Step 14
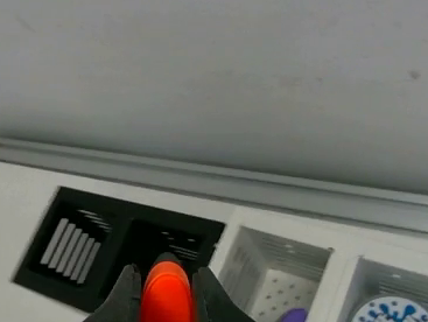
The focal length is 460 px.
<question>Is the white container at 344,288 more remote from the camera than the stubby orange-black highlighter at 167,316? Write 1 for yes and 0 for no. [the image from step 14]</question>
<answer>1</answer>
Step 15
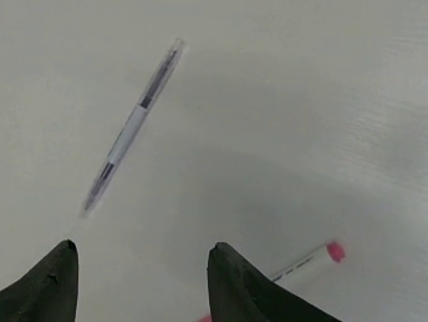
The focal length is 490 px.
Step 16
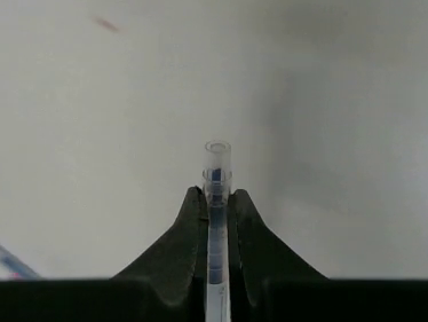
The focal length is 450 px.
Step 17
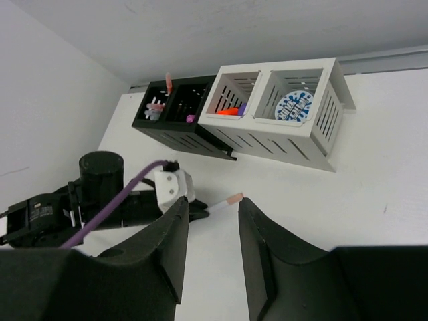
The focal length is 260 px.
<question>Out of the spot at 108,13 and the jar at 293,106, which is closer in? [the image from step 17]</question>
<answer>That would be the jar at 293,106.</answer>
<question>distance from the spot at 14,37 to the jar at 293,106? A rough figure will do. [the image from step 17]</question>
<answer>Close to 0.84 metres.</answer>
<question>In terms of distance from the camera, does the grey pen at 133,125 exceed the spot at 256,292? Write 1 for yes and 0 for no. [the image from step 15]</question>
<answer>1</answer>
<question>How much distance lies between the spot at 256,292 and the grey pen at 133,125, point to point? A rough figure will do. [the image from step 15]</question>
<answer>My estimate is 0.27 metres.</answer>
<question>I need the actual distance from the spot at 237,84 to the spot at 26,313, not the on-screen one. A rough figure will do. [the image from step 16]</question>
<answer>Roughly 0.19 metres in a straight line.</answer>
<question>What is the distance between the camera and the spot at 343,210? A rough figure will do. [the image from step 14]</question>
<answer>0.52 metres, roughly.</answer>
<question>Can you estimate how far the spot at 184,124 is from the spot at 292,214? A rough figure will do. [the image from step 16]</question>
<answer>They're about 0.07 metres apart.</answer>
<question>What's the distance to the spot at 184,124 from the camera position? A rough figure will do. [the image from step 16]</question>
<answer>0.24 metres from the camera.</answer>
